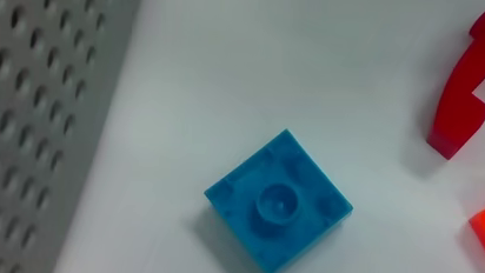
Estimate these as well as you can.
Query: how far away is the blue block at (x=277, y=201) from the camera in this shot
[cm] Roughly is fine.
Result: Close to 21 centimeters.
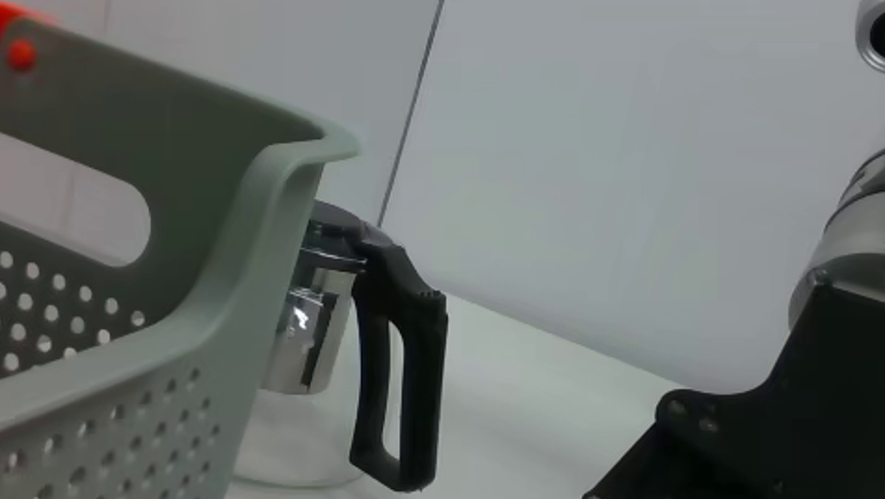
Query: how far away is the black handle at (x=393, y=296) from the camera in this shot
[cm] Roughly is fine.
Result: Close to 49 centimeters.
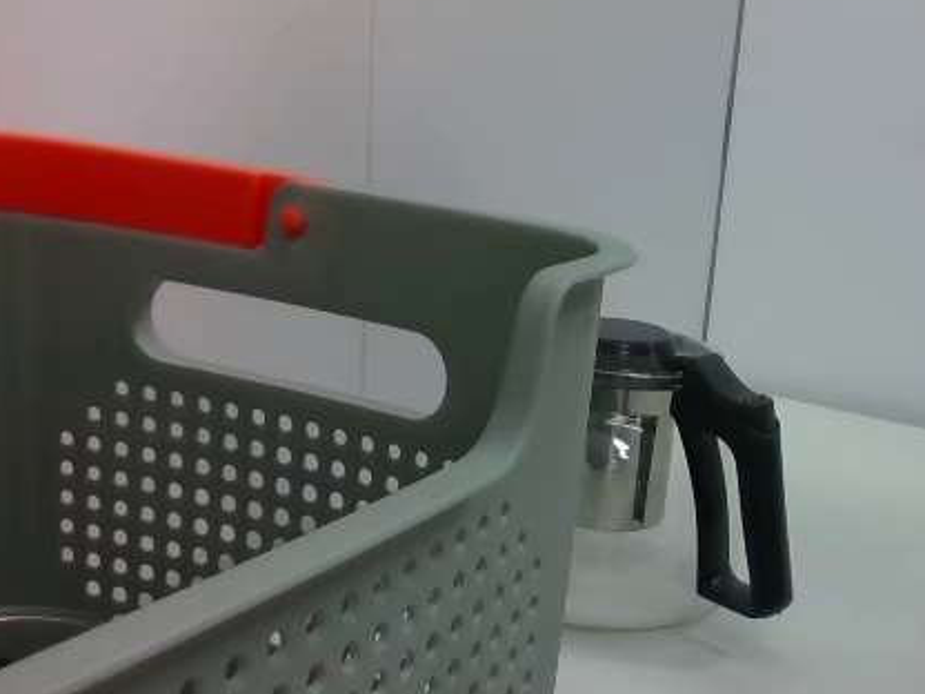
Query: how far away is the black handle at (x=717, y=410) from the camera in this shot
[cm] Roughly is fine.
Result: Close to 53 centimeters.
